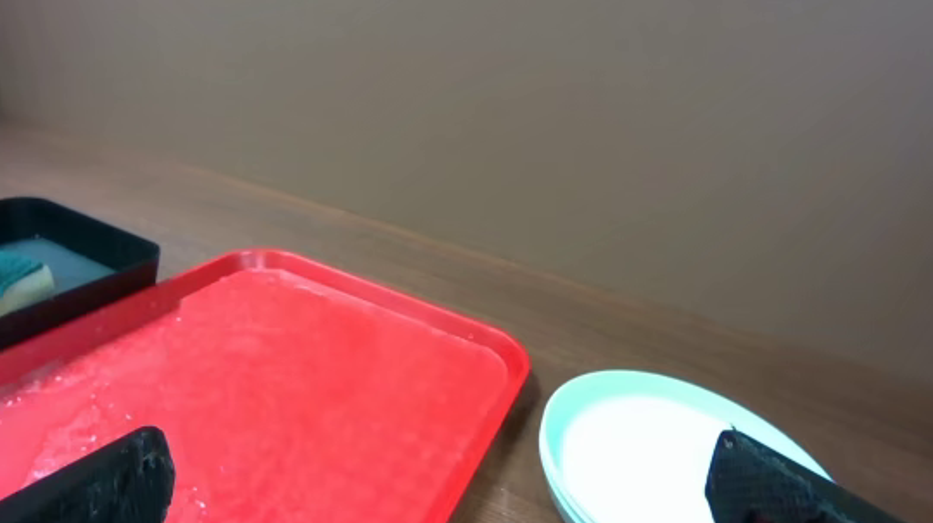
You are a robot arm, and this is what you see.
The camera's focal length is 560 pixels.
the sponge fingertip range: 45 cm
